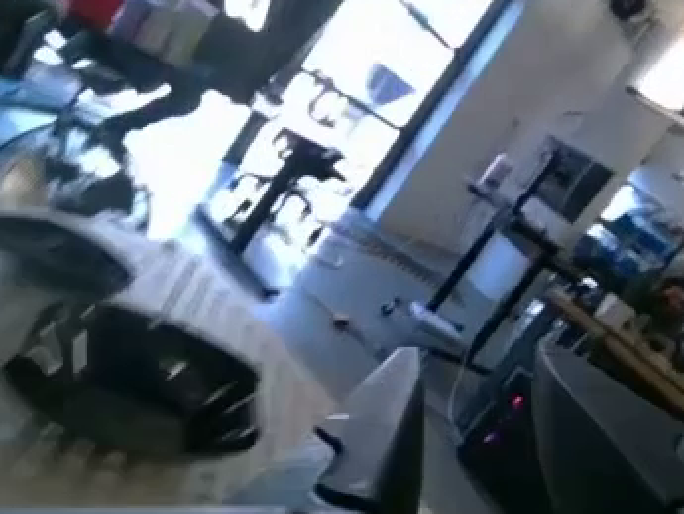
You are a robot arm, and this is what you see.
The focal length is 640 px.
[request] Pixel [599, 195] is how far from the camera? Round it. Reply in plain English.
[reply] Close to 3.3 metres.
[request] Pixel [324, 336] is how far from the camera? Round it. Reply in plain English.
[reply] Close to 3.2 metres.
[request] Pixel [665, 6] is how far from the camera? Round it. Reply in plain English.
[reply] Close to 4.7 metres.
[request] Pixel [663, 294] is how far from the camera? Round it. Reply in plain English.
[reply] Close to 3.0 metres.
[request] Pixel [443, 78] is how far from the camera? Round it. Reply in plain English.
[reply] Close to 4.9 metres.
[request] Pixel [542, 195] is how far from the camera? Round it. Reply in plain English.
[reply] Close to 3.3 metres.
